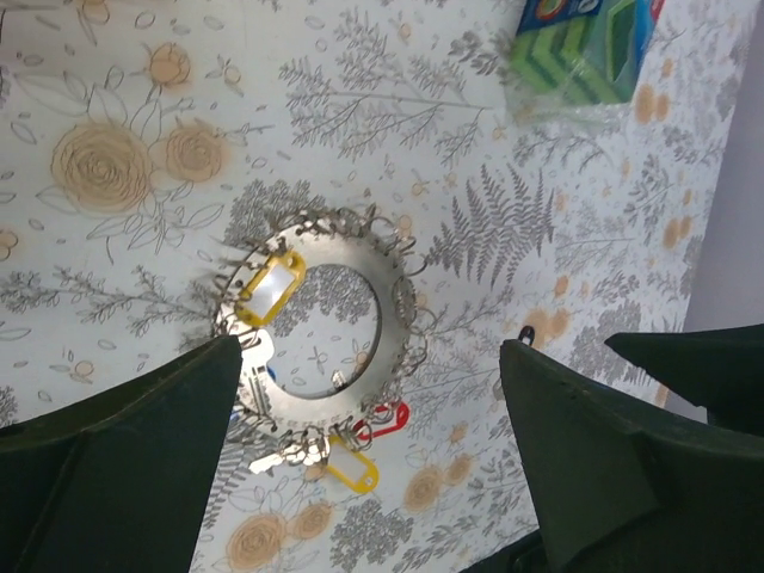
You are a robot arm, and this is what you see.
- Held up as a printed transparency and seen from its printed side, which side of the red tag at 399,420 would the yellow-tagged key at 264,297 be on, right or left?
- left
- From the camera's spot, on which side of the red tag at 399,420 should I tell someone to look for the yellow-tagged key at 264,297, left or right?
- left
